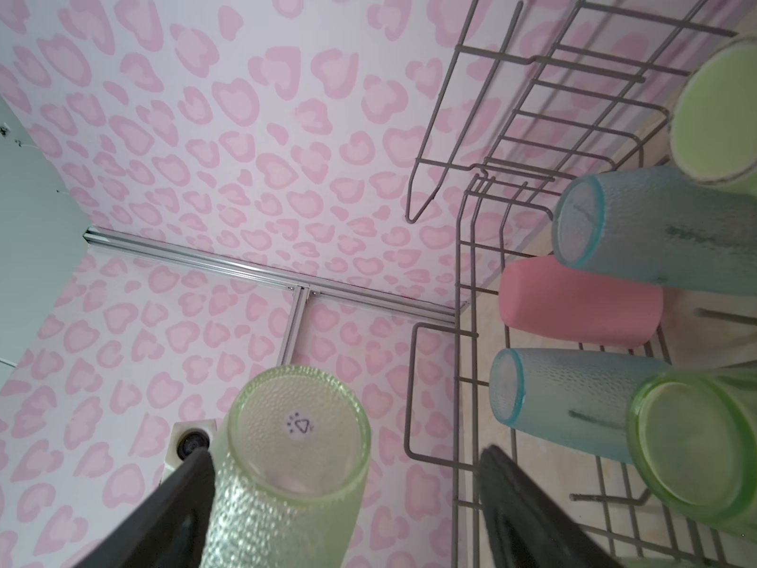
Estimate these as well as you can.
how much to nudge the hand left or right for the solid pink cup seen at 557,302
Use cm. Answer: Right: 18.2 centimetres
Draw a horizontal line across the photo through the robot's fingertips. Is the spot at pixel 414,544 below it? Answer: Yes
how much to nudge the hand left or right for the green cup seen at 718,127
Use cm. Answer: Right: 17.5 centimetres
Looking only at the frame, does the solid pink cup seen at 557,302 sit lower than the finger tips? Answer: No
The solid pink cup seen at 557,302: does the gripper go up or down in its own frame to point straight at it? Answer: Down
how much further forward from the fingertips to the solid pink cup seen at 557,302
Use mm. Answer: ~167 millimetres
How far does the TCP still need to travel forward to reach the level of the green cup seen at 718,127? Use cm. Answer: ~9.8 centimetres
